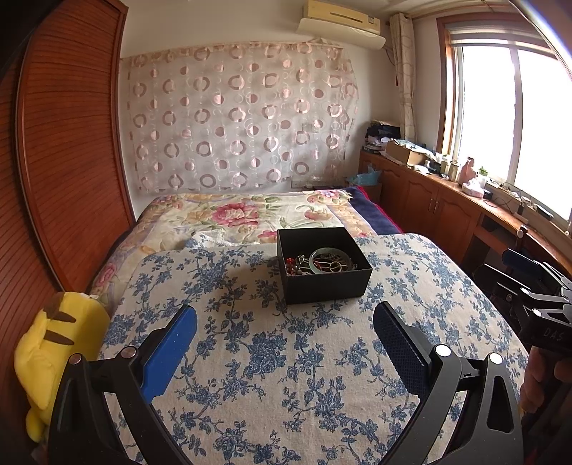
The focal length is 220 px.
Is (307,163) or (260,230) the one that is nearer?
(260,230)

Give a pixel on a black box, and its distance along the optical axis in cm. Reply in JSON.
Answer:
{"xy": [323, 267], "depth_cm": 36.0}

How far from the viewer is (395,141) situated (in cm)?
164.3

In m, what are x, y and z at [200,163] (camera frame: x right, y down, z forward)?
(-0.815, -0.770, 1.904)

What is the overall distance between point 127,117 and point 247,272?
219.9 cm

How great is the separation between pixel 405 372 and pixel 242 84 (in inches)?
85.57

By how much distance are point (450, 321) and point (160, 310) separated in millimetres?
465

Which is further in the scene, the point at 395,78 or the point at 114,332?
the point at 395,78

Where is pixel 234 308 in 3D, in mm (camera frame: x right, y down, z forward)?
(-75, 95, 307)

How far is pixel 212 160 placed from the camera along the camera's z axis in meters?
1.915

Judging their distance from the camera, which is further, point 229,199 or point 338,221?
point 229,199

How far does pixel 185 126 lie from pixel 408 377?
2200mm

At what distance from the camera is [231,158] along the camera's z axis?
6.403ft

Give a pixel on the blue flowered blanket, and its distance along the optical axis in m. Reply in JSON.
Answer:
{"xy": [271, 361], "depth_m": 0.237}

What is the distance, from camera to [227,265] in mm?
391

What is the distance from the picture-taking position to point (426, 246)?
18.13 inches

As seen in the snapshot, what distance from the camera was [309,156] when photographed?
6.820 ft

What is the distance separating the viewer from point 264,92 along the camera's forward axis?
1.668 m

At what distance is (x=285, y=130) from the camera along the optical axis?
6.262ft

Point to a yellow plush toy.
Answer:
[46, 354]
